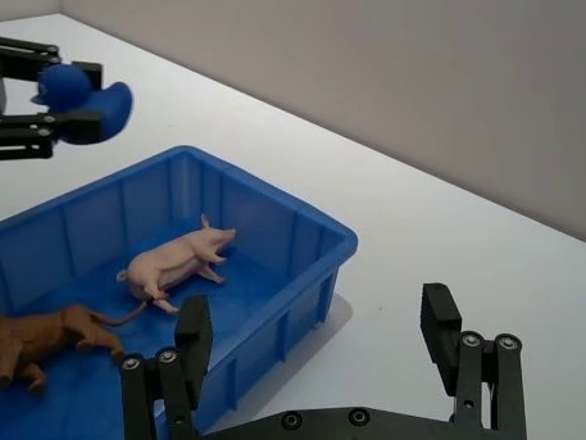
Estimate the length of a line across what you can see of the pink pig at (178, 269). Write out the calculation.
True size ≈ 9.0 cm
Opposite edges: (137, 297), (235, 232)
Size in the image = √((235 - 137)² + (297 - 232)²) = 118 px
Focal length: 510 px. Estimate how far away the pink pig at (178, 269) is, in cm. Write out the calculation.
Depth = focal length · true size / size in the image = 510 · 9.0 / 118 = 38.9 cm
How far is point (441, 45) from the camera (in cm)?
51.0
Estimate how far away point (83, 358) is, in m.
0.315
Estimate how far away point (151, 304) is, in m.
0.361
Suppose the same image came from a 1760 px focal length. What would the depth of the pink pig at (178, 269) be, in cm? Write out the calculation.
Depth = focal length · true size / size in the image = 1760 · 9.0 / 118 = 134.2 cm
